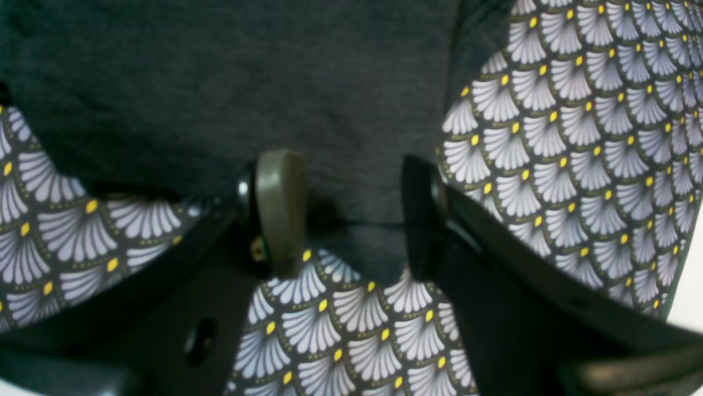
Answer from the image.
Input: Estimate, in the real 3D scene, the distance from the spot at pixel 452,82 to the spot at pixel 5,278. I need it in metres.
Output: 0.234 m
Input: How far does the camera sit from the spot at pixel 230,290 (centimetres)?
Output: 7.8 cm
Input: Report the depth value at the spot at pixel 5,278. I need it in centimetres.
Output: 12.8 cm
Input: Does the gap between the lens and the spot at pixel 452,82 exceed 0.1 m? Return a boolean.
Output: True
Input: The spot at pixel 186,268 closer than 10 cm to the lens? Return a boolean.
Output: True
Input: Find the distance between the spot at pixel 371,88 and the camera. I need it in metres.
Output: 0.157 m
